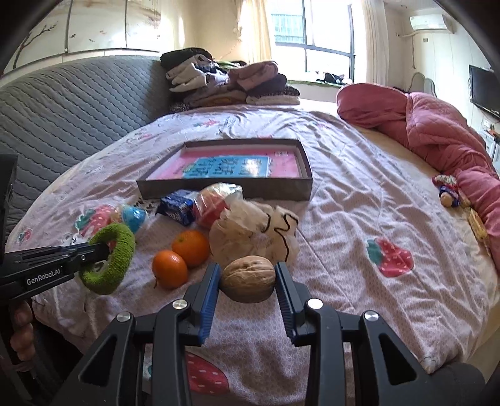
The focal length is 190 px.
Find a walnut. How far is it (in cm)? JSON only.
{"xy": [248, 278], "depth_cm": 10.5}
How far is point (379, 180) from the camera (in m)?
0.320
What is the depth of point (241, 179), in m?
0.277
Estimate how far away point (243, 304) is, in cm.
16.4
